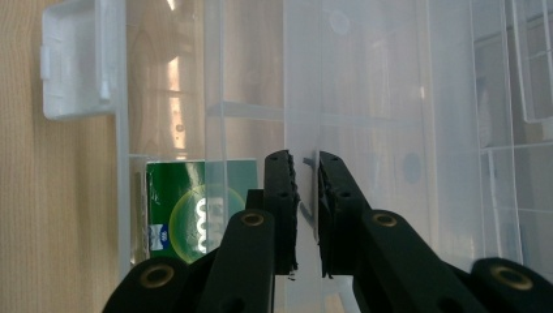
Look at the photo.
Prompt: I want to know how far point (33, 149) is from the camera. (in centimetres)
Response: Approximately 20.2 centimetres.

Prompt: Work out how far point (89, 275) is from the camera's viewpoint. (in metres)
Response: Approximately 0.214 metres.

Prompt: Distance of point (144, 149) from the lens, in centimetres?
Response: Approximately 24.2 centimetres.

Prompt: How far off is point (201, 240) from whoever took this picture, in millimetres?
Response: Approximately 178 millimetres.

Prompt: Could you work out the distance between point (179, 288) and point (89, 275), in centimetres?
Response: Approximately 21.2 centimetres.

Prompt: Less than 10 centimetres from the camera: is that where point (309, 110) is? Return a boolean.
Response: False

